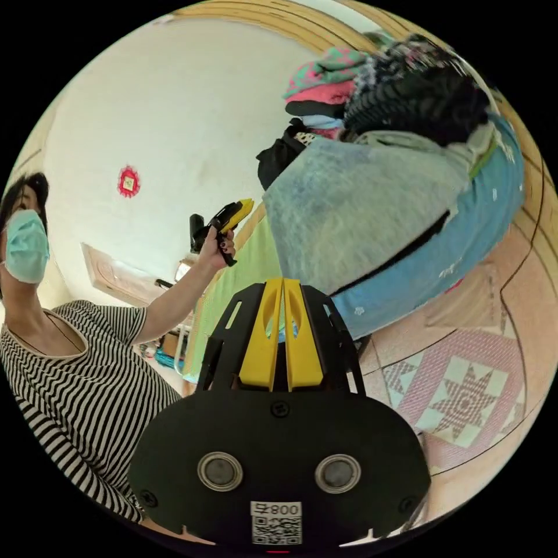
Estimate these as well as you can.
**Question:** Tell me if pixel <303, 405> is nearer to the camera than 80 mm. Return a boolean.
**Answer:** true

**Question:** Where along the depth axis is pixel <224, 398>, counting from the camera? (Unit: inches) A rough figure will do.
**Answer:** Pixel <224, 398> sits about 2 in away.

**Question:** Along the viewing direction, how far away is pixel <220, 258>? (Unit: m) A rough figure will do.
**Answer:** It's 0.40 m away.

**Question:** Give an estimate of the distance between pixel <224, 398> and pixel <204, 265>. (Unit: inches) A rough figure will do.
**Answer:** Approximately 16 in.

